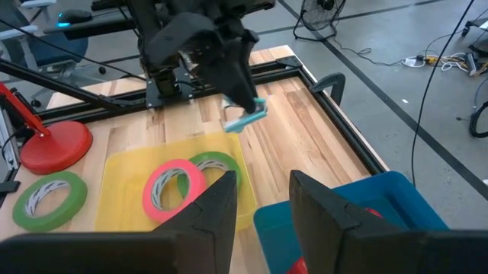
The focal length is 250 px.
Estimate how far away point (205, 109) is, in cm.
64.3
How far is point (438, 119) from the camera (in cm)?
170.3
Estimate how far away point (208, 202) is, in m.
0.07
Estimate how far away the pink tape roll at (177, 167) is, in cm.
42.3
